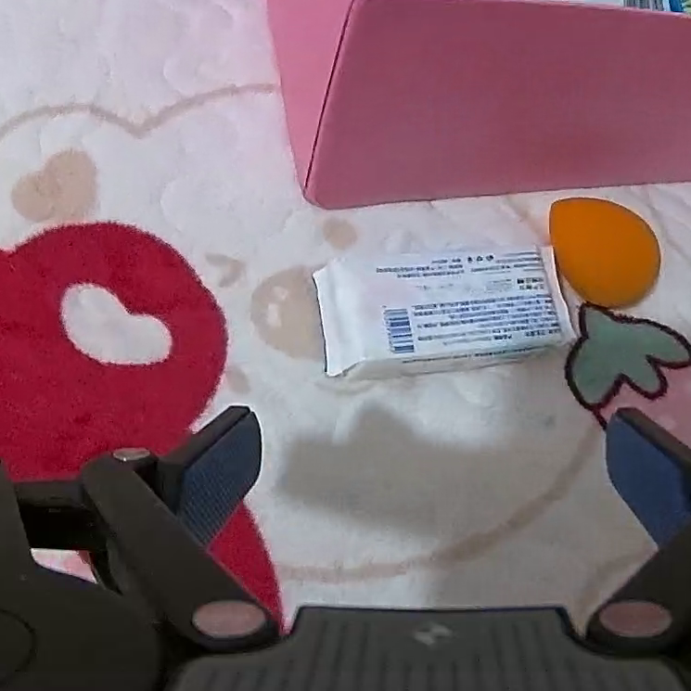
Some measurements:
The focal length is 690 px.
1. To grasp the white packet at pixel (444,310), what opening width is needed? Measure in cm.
4.1 centimeters
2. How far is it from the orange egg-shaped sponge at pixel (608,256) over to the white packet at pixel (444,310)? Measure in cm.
6.7 centimeters
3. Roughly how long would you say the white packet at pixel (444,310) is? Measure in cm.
8.8 centimeters
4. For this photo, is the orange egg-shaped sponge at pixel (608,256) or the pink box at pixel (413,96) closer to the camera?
the pink box
